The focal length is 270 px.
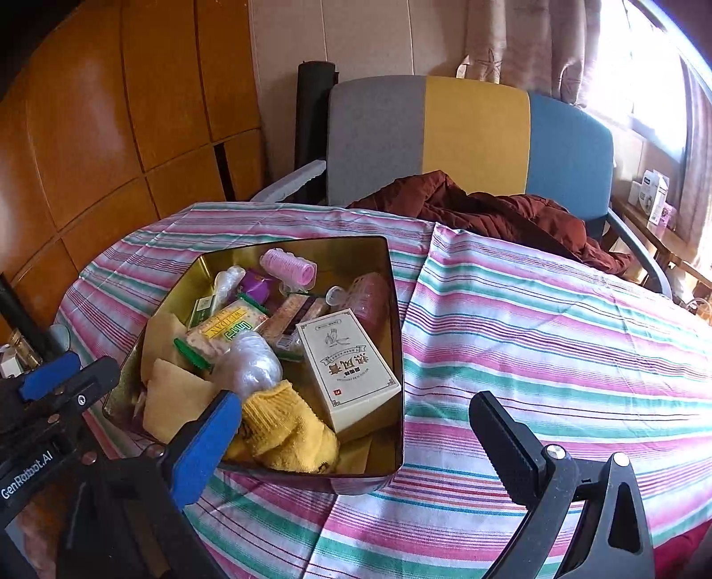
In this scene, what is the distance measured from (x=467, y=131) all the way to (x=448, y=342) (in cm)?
83.7

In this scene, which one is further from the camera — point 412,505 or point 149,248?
point 149,248

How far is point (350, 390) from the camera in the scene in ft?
0.58

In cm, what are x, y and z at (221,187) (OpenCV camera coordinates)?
(-61.8, -57.8, 107.1)

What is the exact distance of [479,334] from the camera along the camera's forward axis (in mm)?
274

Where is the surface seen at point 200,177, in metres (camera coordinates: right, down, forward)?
(-0.658, -0.577, 0.932)

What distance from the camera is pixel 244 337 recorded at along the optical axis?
21.4cm

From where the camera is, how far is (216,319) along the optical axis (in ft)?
0.85

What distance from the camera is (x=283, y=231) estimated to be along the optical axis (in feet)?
1.59

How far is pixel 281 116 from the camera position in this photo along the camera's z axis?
44.06 inches

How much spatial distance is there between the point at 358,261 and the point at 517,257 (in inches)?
10.51

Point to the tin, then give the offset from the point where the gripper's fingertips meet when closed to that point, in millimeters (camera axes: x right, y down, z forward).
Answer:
[392,285], offset (35, -62, 134)

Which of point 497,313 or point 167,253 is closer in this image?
point 497,313

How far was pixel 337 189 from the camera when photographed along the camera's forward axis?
39.97 inches

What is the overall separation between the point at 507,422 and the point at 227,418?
106mm

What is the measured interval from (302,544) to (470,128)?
106.7 cm

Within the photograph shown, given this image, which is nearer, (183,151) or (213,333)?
(213,333)

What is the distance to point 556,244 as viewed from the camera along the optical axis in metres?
0.43
